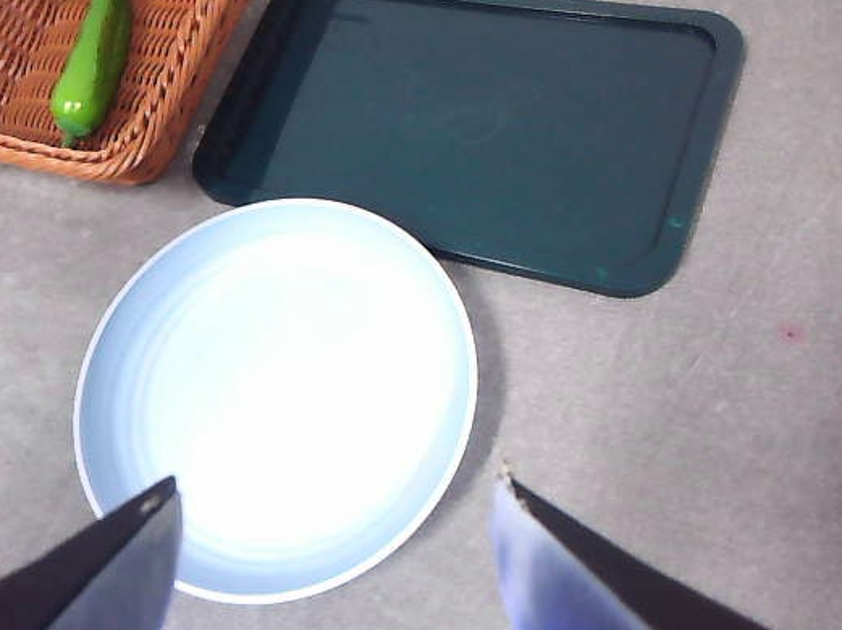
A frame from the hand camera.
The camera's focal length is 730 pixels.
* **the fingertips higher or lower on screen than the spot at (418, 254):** lower
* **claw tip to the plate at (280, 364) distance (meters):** 0.244
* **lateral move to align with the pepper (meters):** left by 0.146
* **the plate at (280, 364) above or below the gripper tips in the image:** above
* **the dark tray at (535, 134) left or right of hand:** right
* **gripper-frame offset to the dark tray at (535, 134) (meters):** right by 0.104, up by 0.041, forward by 0.281
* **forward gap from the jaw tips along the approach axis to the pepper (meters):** 0.339
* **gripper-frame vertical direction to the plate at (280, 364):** down
